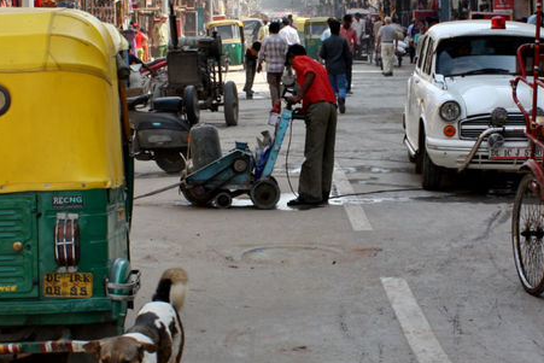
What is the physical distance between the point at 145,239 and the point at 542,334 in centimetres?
438

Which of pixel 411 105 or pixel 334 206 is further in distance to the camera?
pixel 411 105

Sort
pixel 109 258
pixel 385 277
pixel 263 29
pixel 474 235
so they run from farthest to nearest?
pixel 263 29 → pixel 474 235 → pixel 385 277 → pixel 109 258

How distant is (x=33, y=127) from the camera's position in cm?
572

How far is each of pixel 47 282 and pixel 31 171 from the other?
53 cm

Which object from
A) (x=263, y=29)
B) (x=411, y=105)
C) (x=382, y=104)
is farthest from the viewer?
(x=263, y=29)

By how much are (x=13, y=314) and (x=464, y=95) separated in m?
8.20

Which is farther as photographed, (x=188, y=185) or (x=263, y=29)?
(x=263, y=29)

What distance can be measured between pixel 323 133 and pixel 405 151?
16.3 feet

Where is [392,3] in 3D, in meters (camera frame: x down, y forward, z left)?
(-11.05, 73.51, -7.47)

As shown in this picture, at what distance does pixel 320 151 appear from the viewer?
12.0m

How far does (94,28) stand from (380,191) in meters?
7.35

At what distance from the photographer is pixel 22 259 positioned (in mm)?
5617

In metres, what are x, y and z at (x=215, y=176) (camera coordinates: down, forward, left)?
(-0.05, 11.99, 0.57)

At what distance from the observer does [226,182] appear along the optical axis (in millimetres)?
12009

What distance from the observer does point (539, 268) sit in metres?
7.78

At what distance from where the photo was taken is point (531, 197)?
804cm

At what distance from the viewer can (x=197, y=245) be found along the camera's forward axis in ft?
32.8

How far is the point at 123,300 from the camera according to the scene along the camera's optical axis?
5703 mm

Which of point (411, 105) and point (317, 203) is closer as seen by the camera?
point (317, 203)

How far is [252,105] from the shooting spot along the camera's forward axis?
89.1ft

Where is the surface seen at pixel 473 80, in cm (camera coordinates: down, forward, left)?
(-115, 1346, -229)

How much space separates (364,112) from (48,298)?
1857 cm
